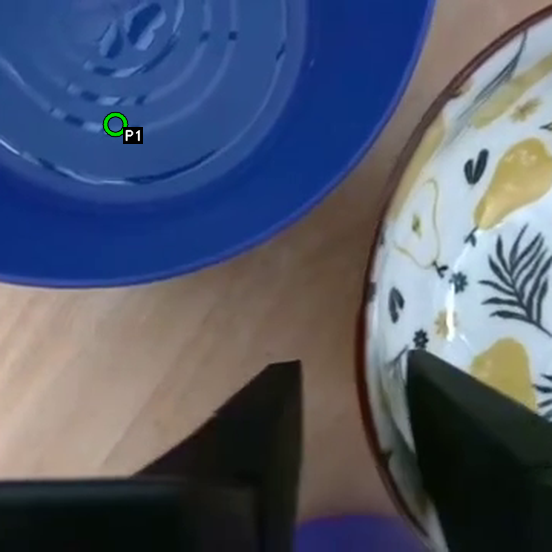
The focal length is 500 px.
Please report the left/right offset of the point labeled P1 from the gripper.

Estimate: 2.2 inches to the left.

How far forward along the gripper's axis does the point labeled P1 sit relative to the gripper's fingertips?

Still 1.1 inches.

